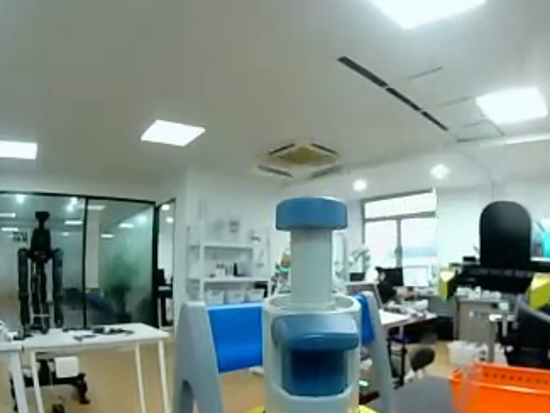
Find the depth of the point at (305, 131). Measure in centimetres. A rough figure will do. 396 centimetres
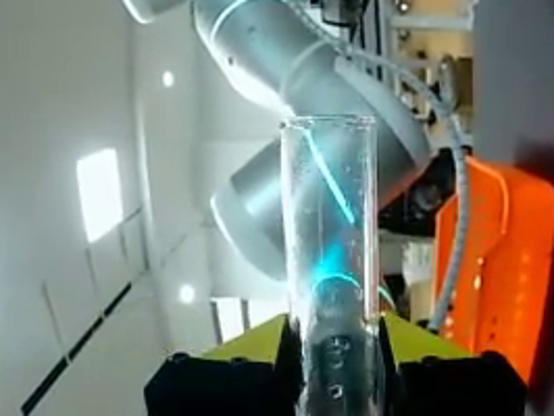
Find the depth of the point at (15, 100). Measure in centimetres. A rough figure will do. 213 centimetres
